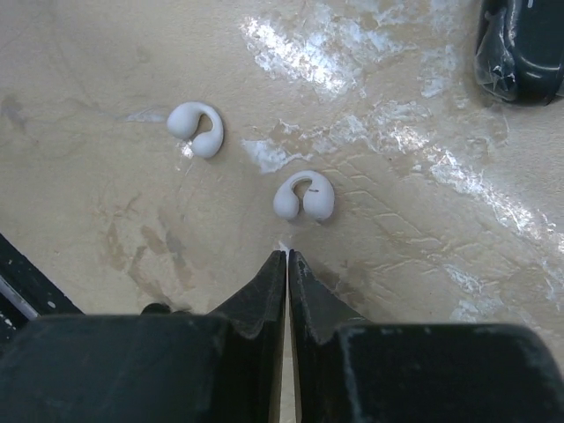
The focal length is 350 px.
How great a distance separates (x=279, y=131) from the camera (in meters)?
0.163

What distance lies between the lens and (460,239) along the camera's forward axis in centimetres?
14.6

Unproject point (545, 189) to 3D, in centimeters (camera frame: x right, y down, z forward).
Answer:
(10.2, -1.1, 13.7)

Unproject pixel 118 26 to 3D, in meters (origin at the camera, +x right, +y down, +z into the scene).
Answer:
(-0.090, -0.100, 0.180)

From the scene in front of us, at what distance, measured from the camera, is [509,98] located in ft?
0.404

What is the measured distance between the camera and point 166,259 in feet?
0.606

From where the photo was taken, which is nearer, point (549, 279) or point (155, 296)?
point (549, 279)

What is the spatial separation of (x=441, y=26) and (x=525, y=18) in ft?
0.111

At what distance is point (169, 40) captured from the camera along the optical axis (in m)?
0.173

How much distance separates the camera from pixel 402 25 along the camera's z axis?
5.71 inches

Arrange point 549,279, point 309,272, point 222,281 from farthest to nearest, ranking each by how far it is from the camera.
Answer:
1. point 222,281
2. point 549,279
3. point 309,272

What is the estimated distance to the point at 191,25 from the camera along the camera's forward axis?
17.0 centimetres

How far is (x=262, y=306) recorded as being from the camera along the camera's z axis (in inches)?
3.37

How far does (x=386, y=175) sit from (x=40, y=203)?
19.8cm

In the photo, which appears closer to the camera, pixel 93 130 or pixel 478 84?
pixel 478 84

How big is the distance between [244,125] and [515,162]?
4.67 inches

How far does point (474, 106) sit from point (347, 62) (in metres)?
0.056
